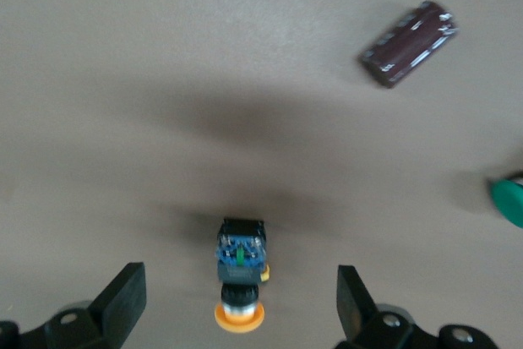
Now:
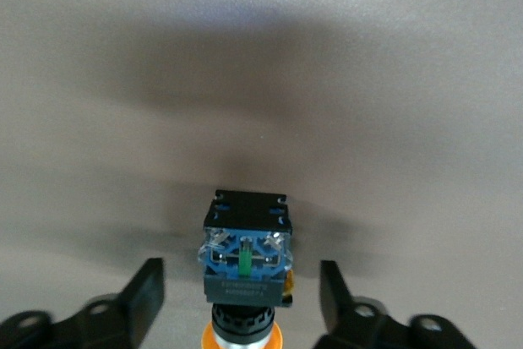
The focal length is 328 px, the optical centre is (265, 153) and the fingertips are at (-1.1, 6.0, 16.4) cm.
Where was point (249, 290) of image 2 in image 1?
[243, 274]
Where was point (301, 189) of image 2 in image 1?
[272, 217]
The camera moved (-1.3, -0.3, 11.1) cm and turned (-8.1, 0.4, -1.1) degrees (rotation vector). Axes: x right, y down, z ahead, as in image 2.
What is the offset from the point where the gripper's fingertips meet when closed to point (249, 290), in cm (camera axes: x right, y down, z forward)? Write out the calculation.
Match in image 1: (243, 274)
Lens distortion: small
Corrected for the turn = (243, 274) rotated by (8.1, -0.4, 1.1) degrees = (240, 223)
Parallax in y = 223 − 290 = -67 px
Pixels from centre = 223 − 153 = 70 px
Depth = (focal length × move down − pixels from centre × move ahead) ÷ parallax = (328 × (-0.3) − 70 × 11.1) ÷ (-67) = (-98.4 − 777) ÷ (-67) = -875.4 ÷ (-67) = 13.1 cm
Right of the camera = (x − centre x) × depth ÷ focal length = (249 − 265) × 13.1 ÷ 328 = -0.6 cm
Down from the camera = (y − centre y) × depth ÷ focal length = (290 − 153) × 13.1 ÷ 328 = 5.5 cm
Offset = (right, down, depth) − fingertips = (-0.6, 5.5, 13.1) − (-1.1, 6.0, 16.4) = (0.5, -0.5, -3.3) cm
If I closed now, would that point be between the fingertips? maybe
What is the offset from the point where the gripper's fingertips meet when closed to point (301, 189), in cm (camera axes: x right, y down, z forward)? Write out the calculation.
Match in image 1: (272, 217)
Lens distortion: small
Corrected for the turn = (272, 217) rotated by (8.1, -0.4, 1.1) degrees = (269, 170)
Parallax in x = 269 − 301 = -32 px
Pixels from centre = 269 − 265 = 4 px
Depth = (focal length × move right − pixels from centre × move ahead) ÷ parallax = (328 × (-1.3) − 4 × 11.1) ÷ (-32) = (-426.4 − 44.4) ÷ (-32) = -470.8 ÷ (-32) = 14.7 cm
Right of the camera = (x − centre x) × depth ÷ focal length = (301 − 265) × 14.7 ÷ 328 = 1.6 cm
Down from the camera = (y − centre y) × depth ÷ focal length = (189 − 153) × 14.7 ÷ 328 = 1.6 cm
Offset = (right, down, depth) − fingertips = (1.6, 1.6, 14.7) − (-1.1, 6.0, 16.4) = (2.7, -4.4, -1.7) cm
If I closed now, would that point be between the fingertips? no
